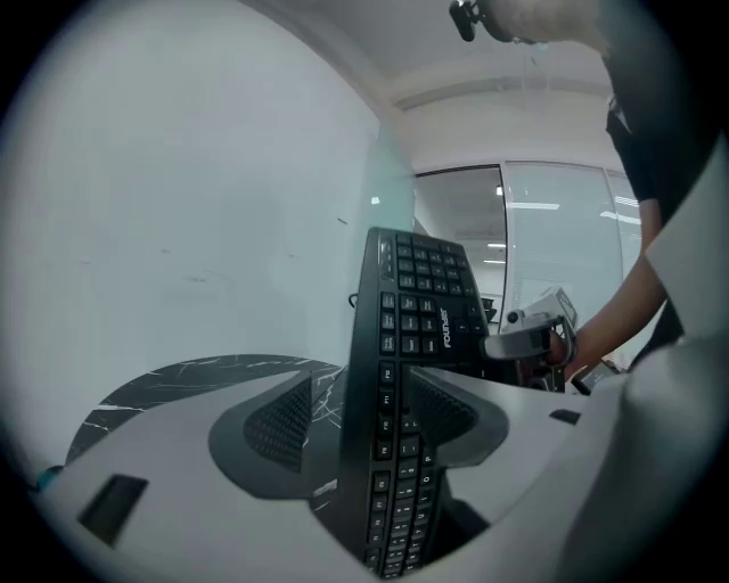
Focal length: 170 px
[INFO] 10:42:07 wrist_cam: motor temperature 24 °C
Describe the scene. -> A fisheye view shows a gripper with dark ridged fingers around a black keyboard, near a dark marble-patterned surface and a pale wall. On the right, a person's arm is visible along with another device, with glass panels in the background.
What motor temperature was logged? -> 24 °C
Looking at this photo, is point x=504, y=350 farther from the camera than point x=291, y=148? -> no
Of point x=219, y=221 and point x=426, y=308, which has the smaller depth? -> Point x=426, y=308 is nearer.
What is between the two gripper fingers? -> A black keyboard
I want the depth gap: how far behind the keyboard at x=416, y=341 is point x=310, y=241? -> by 67 cm
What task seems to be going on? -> A hand-held gripper seems to be picking up or moving a computer keyboard.
